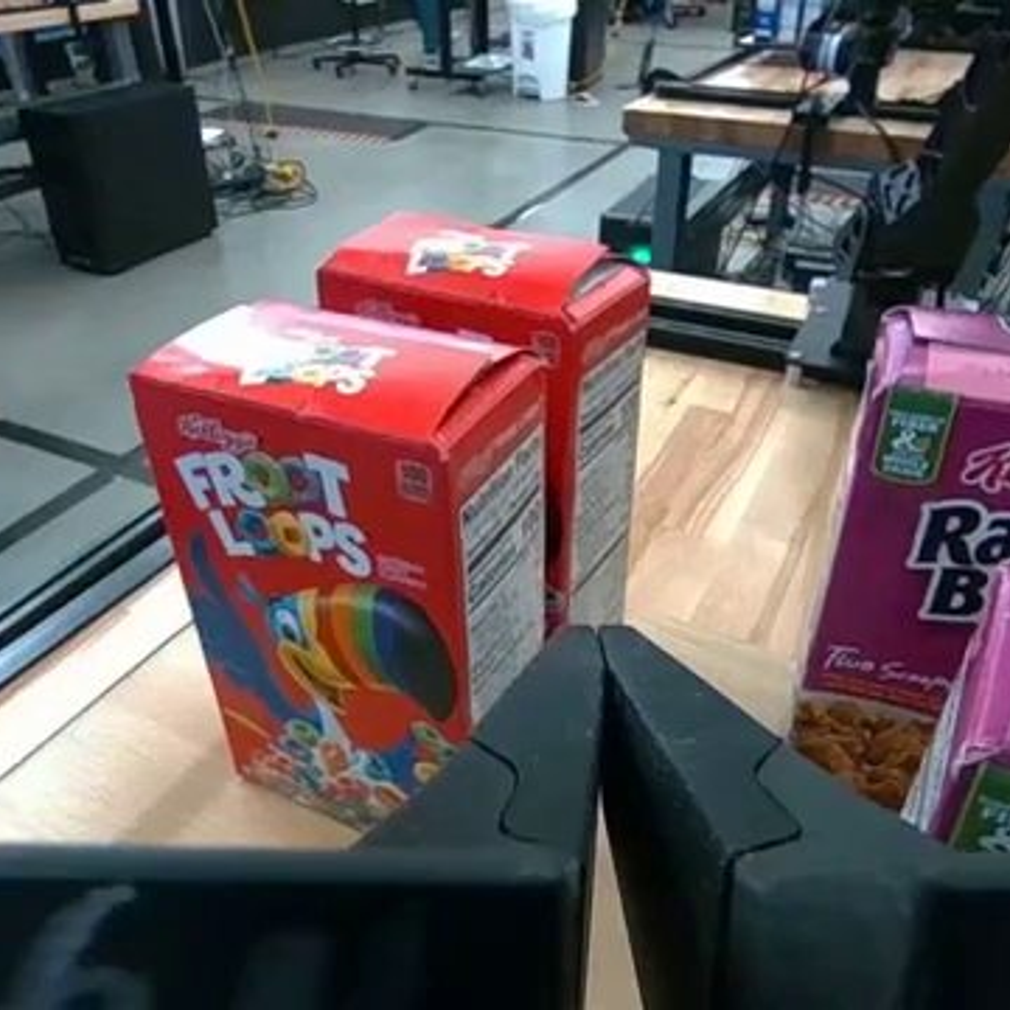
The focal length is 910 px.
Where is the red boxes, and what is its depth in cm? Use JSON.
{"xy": [354, 573], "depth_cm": 17.8}
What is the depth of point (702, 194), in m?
2.026
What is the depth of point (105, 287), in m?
3.224
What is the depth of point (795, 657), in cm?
48.9
